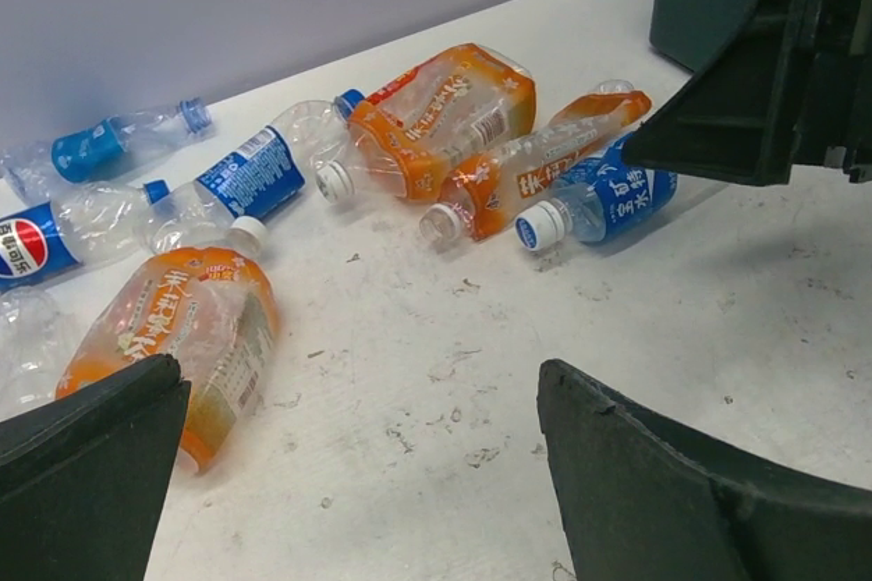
(1) If the blue label seen at (14, 254) tows the orange bottle seen at (493, 184) behind it, which way is the pair heading in the image, left or right?
Options: right | left
Solution: left
(2) Would pushing the orange bottle seen at (493, 184) toward the gripper mean moving it leftward in the camera's view?
Options: yes | no
Solution: yes
(3) From the camera's view, to sweep the blue label seen at (14, 254) away from the gripper, do you sweep to the right?
Options: no | yes
Solution: no
